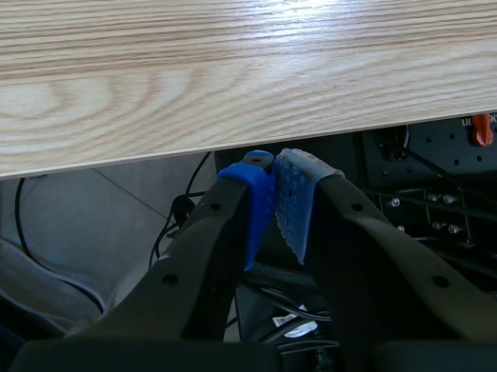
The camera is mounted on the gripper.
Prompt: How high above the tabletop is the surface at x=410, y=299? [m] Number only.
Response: 0.096

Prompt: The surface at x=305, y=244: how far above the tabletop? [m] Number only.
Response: 0.049

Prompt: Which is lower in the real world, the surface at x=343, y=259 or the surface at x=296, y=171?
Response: surface at x=296, y=171

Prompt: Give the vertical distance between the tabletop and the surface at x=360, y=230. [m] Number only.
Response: 0.079

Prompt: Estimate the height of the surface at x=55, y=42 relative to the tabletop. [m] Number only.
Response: 0.000

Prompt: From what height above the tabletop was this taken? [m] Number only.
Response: 0.157

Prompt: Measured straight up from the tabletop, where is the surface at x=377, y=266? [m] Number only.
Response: 0.085

